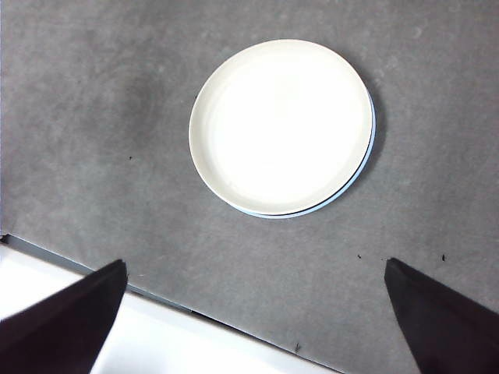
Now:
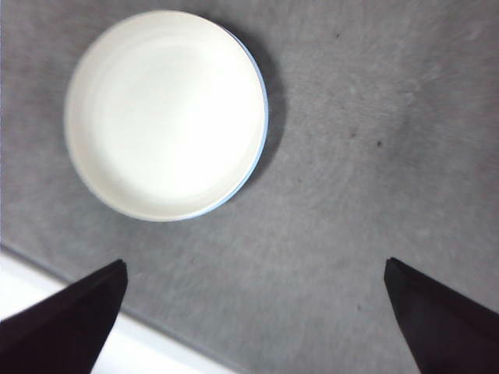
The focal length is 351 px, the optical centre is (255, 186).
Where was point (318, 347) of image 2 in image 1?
[327, 298]
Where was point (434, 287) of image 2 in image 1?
on the gripper
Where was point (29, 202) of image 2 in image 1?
[70, 209]
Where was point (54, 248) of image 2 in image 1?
[88, 245]
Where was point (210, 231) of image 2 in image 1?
[224, 209]
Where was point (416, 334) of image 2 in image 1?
on the gripper
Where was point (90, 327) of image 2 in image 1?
on the gripper
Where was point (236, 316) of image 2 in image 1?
[250, 281]
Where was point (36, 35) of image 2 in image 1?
[87, 81]
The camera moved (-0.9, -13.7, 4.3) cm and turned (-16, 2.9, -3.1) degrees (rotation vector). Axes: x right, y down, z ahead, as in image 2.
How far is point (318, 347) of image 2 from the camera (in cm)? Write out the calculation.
In image 1: (327, 298)
Lens distortion: small
With the camera's turn undone = (327, 298) rotated by (16, -2.9, 3.1) degrees = (302, 199)
Parallax in y = 199 - 347 = -148 px
Pixels from centre = 199 - 186 = 13 px
Depth = (focal length · move down - pixels from centre · move ahead) / parallax = (351 · (-13.7) - 13 · 4.3) / (-148) = (-4808.7 - 55.9) / (-148) = -4864.6 / (-148) = 32.9 cm
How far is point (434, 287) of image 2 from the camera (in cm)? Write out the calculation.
In image 1: it moves with the camera, so can't triangulate
Depth by eye ≈ 9.9 cm
